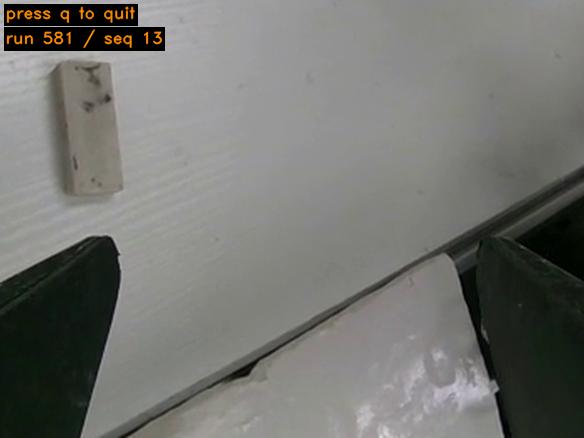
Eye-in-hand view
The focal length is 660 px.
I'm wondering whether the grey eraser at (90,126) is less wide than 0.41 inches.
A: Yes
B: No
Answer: B: No
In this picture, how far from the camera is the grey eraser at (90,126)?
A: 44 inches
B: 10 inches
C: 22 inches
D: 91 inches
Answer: B: 10 inches
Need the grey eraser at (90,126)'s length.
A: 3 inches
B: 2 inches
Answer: B: 2 inches
